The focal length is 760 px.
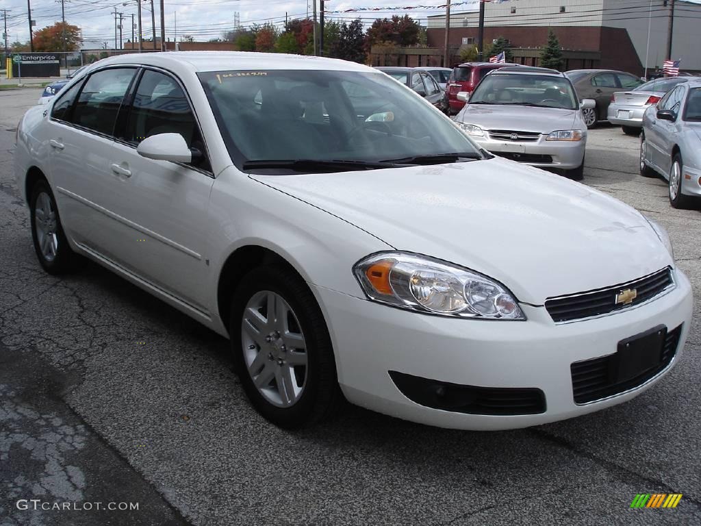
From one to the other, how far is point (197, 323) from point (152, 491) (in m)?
1.94

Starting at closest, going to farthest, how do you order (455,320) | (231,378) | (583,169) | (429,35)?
(455,320)
(231,378)
(583,169)
(429,35)

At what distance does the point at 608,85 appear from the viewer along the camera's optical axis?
20.6m

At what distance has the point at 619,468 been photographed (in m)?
3.05

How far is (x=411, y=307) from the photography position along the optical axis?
277 cm

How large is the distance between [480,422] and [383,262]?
701mm

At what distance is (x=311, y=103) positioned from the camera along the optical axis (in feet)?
13.3

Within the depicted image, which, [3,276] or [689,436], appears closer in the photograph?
[689,436]

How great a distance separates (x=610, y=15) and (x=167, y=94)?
2680 inches

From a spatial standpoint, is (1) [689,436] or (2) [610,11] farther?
(2) [610,11]

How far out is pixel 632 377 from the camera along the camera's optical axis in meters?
3.02

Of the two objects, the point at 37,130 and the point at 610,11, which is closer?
the point at 37,130

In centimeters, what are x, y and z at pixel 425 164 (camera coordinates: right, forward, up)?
(40, 399, 52)

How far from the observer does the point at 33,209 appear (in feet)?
19.0

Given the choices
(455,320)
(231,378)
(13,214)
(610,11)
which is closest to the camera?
(455,320)

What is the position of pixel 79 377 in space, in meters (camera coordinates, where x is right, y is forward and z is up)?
(-1.40, 3.91, -0.59)

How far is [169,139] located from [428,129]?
1537 mm

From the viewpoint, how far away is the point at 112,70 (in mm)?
4914

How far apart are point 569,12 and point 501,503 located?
7116 cm

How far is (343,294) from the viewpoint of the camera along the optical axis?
288 cm

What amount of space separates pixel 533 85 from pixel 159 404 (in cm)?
949

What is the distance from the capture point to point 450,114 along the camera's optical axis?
20219mm

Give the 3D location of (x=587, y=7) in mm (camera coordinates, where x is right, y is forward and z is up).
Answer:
(20559, 65562, 22101)
